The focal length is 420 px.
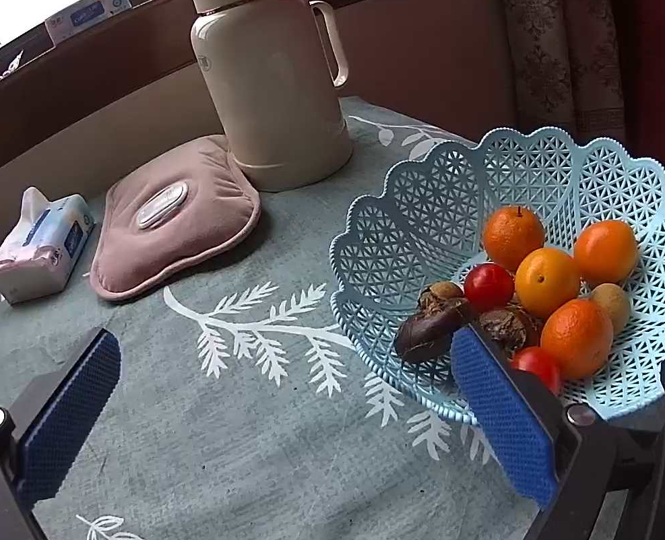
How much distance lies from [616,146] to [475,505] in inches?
8.89

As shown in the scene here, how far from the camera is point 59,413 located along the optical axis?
0.241ft

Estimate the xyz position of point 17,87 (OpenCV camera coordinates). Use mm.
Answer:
(-434, -241, 409)

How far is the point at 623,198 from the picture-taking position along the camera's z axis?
220 mm

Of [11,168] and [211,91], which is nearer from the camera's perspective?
[211,91]

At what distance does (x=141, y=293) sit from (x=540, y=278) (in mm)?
291

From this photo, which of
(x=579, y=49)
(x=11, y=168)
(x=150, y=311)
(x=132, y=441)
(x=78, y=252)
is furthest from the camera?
(x=579, y=49)

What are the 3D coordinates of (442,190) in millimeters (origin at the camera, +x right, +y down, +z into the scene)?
(77, -53, 277)

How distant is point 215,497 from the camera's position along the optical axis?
0.185 m

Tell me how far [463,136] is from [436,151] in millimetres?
635

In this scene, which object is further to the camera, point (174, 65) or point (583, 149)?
point (174, 65)

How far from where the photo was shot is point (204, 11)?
1.005 feet

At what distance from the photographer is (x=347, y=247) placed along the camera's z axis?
235 millimetres

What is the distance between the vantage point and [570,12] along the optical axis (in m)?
0.618

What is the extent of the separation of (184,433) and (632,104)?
3.407 feet

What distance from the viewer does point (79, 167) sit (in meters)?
0.512

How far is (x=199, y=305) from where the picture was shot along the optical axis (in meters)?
0.293

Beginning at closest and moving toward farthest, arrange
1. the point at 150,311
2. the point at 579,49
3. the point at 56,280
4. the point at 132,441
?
1. the point at 132,441
2. the point at 150,311
3. the point at 56,280
4. the point at 579,49

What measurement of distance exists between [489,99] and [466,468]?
852mm

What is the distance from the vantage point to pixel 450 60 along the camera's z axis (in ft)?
2.394

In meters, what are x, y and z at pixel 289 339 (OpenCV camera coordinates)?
(-0.026, 0.044, 0.256)

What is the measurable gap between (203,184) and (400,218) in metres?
0.184
